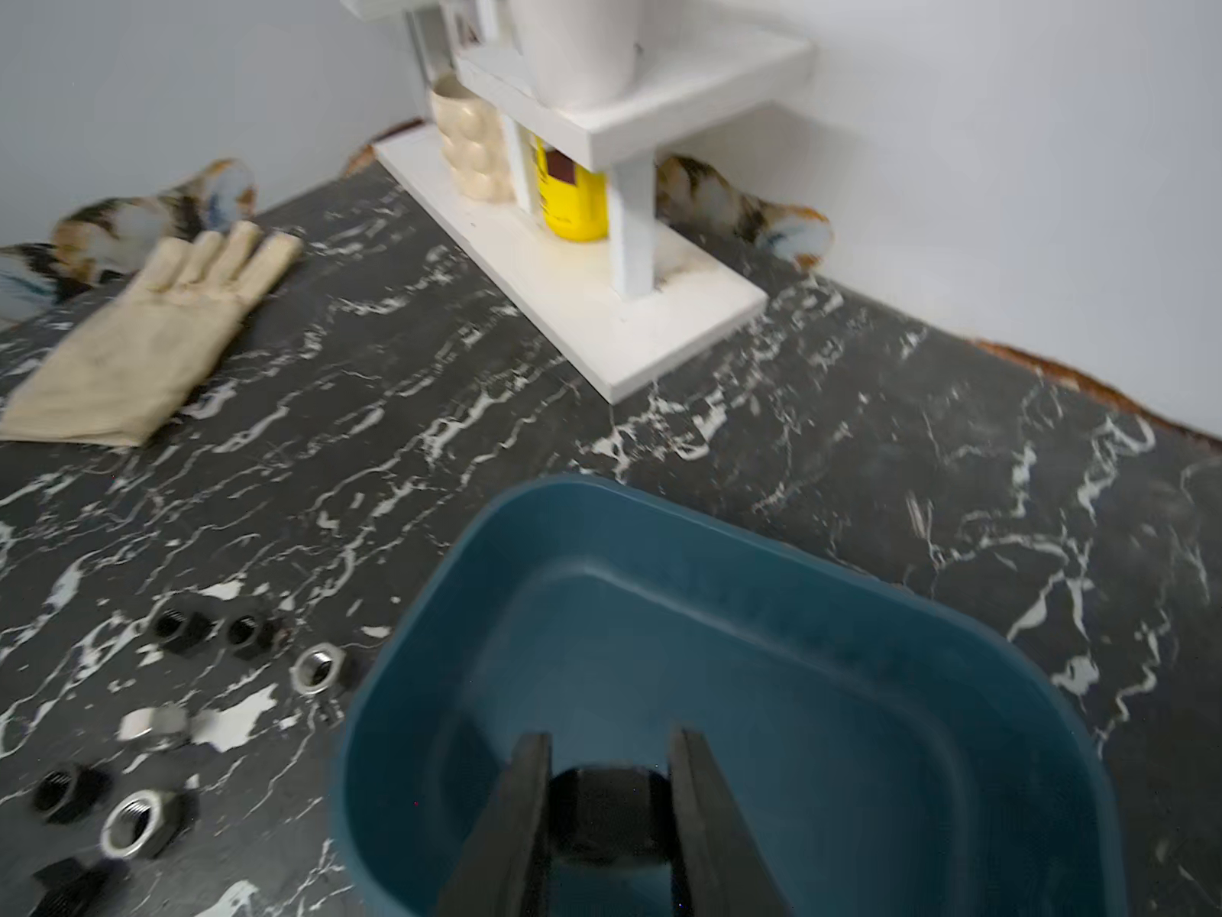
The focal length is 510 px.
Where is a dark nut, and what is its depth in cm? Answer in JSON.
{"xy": [177, 628], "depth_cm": 27.8}
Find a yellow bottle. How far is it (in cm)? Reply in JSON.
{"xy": [574, 189], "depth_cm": 40.7}
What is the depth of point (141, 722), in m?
0.234
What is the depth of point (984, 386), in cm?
34.7
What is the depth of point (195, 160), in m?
0.552
